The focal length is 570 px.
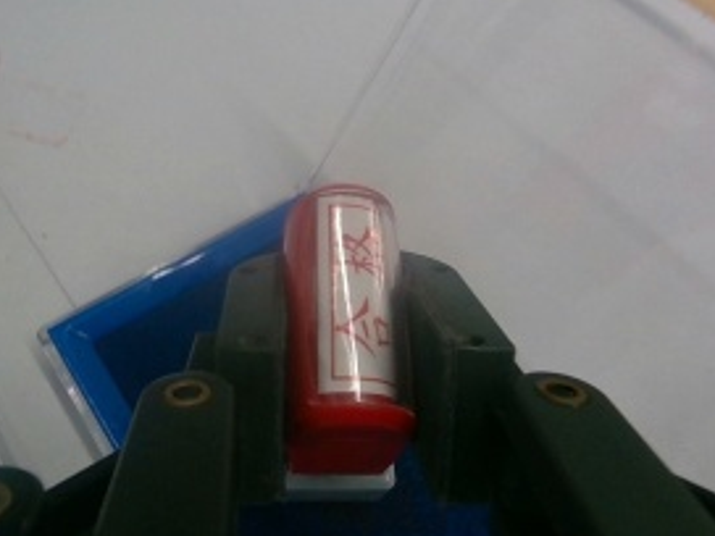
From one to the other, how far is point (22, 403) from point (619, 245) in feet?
0.626

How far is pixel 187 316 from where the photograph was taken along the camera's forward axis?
14.2cm

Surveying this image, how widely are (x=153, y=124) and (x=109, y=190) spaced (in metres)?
0.031

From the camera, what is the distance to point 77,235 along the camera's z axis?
165 mm

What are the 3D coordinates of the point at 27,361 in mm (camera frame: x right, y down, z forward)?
(-88, 25, 143)

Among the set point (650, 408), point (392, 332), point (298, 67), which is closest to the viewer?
point (392, 332)

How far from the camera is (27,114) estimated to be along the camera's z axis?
7.20 inches

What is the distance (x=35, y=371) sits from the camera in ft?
0.467

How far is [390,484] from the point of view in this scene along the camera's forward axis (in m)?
0.122

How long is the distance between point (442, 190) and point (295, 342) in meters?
0.124

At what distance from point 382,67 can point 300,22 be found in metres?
0.039

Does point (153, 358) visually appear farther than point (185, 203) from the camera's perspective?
No

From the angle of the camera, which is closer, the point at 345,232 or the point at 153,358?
the point at 345,232

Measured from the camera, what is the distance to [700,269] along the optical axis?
0.675 feet

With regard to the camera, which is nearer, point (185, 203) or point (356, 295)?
point (356, 295)

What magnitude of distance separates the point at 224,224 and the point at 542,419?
13.0 centimetres

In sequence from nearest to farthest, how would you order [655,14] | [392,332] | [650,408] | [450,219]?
[392,332]
[650,408]
[450,219]
[655,14]

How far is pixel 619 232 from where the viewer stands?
8.15 inches

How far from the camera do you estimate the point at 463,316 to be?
8.4 centimetres

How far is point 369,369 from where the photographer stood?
0.285 feet

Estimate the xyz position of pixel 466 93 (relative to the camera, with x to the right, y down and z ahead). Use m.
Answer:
(0.041, -0.068, 0.228)

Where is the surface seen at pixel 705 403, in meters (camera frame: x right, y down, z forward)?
(0.101, 0.040, 0.180)

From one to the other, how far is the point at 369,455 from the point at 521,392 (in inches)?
1.20
